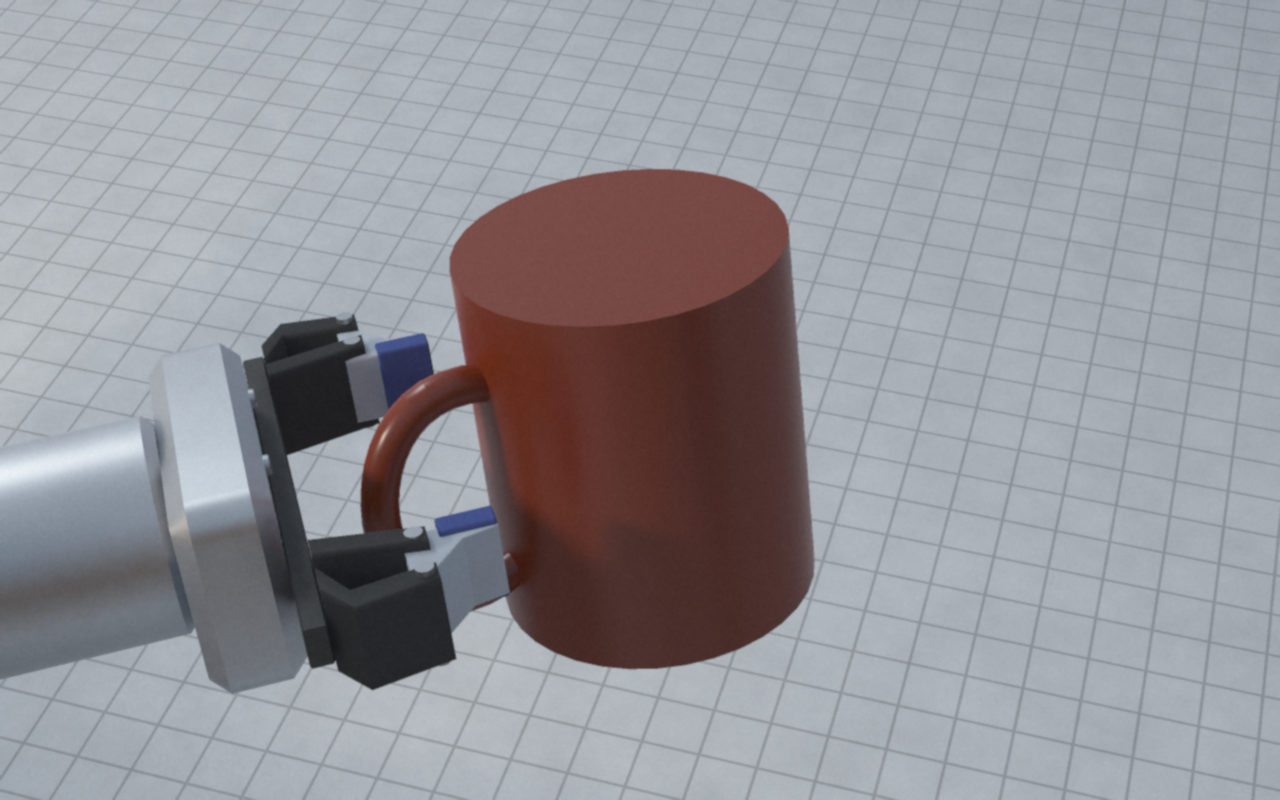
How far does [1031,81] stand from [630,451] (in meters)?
2.093

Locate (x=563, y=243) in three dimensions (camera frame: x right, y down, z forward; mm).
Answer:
(-19, -39, 531)

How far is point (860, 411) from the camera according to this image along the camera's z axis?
2073 mm

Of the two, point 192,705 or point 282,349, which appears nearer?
point 282,349

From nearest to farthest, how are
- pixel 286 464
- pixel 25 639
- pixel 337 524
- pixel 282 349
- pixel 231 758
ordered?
pixel 25 639 → pixel 286 464 → pixel 282 349 → pixel 231 758 → pixel 337 524

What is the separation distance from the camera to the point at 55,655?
51.4 cm

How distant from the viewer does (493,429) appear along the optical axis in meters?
0.529

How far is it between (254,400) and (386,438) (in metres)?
0.045

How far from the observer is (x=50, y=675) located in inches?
71.58

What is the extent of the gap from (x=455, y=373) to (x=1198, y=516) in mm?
1556

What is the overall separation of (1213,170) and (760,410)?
1.973 metres

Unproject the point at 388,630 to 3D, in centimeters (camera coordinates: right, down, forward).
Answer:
(-5.7, 5.2, 47.9)

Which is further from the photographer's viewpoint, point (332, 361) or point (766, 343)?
point (332, 361)

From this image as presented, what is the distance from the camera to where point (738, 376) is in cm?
51.0

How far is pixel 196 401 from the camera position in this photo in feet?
1.737

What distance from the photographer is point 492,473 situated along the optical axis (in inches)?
21.31

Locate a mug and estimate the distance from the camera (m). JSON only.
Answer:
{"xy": [628, 414], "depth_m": 0.504}

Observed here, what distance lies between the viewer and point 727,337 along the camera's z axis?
0.503 metres
